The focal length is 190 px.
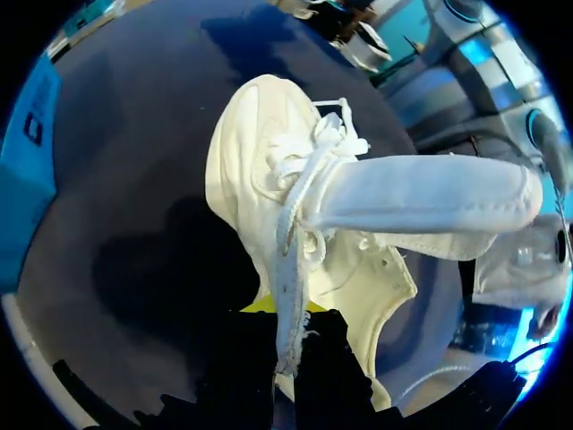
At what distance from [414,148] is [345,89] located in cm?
22.3

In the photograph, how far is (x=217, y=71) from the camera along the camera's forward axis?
0.701 ft

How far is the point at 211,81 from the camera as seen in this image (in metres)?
0.21

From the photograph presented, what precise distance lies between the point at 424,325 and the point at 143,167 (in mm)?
618

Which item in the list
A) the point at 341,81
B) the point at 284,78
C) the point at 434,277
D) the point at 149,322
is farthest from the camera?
the point at 434,277

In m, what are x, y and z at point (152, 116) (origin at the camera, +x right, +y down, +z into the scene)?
(-0.173, -0.134, 0.176)

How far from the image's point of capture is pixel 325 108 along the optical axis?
0.27 m

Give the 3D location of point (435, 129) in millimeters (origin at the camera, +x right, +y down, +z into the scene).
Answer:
(585, -348, 496)

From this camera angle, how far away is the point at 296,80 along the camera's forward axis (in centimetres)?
26.0

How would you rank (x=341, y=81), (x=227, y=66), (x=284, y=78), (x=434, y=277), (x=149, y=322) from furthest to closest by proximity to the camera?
(x=434, y=277), (x=341, y=81), (x=284, y=78), (x=227, y=66), (x=149, y=322)

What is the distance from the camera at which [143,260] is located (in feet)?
0.52

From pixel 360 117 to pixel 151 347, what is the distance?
0.48m

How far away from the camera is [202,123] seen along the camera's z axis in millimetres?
200

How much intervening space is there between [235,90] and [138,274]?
268 mm

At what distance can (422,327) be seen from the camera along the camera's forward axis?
0.31 m

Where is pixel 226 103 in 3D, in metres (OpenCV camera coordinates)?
(-0.078, -0.157, 0.214)

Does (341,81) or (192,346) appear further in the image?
(341,81)

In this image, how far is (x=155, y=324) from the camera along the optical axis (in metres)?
0.15

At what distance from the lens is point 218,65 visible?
21.5 centimetres

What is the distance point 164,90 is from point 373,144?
358 millimetres

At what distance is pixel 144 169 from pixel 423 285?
1.724ft

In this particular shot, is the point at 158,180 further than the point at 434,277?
No

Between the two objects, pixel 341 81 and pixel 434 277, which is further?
pixel 434 277
